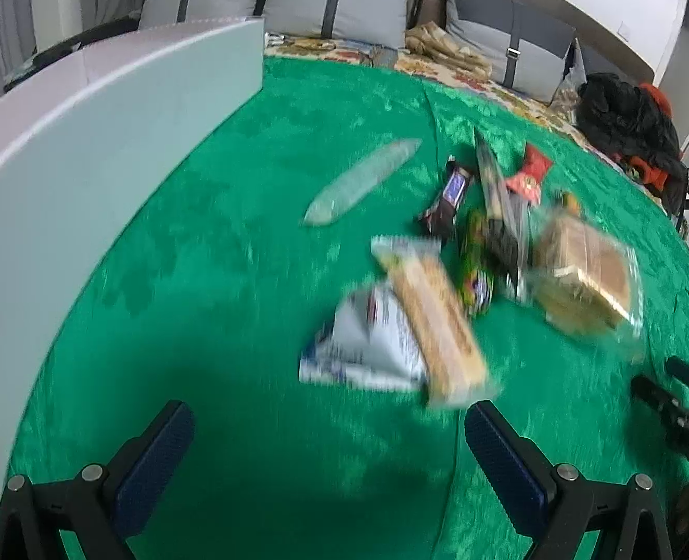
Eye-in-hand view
Estimate how far from the lens the snacks at pixel <432, 317> is. Give it in cm. 15.1 centimetres.
How much is the distance from the snacks at pixel <432, 317> to the board at pixel <63, 203>? Give it in cm. 19.7 centimetres.
how far is the surface at <418, 110> from the surface at <78, 254> in real life
Give it in cm. 39.2 centimetres.
Give the depth of the surface at <175, 142> relative to the camera. Give it in cm. 20.4 centimetres.
Find the depth of the board at pixel <63, 203>. Give it in cm. 11.2 centimetres.
Is the surface at <418, 110> further back in the scene than the surface at <421, 502>? Yep.
Of the two, the surface at <377, 36> and the surface at <411, 420>, which one is farther back? The surface at <377, 36>.
How far back from the lens is the surface at <505, 287>? Give it in cm. 18.4 centimetres.
